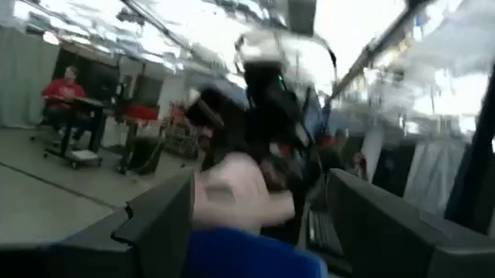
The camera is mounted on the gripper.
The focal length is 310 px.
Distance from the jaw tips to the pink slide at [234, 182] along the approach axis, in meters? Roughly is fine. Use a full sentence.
The remaining forward travel before the fingers are even with the pink slide at [234, 182] is 0.22 m.
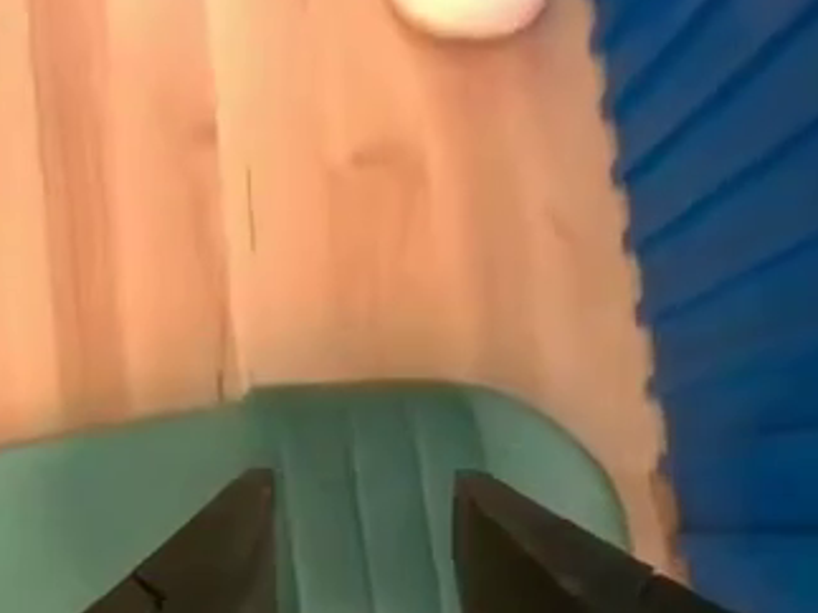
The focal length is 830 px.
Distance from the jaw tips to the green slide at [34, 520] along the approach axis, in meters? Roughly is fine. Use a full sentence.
The remaining forward travel before the fingers are even with the green slide at [34, 520] is 0.16 m.
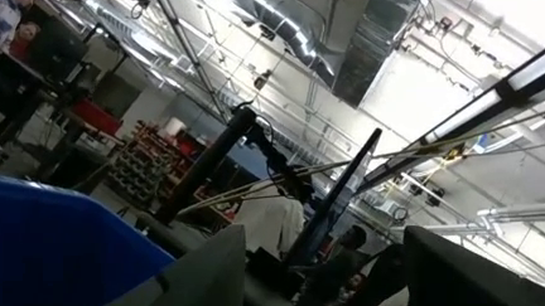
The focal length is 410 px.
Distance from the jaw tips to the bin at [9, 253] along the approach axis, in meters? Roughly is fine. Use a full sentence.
The remaining forward travel before the fingers are even with the bin at [9, 253] is 0.27 m.
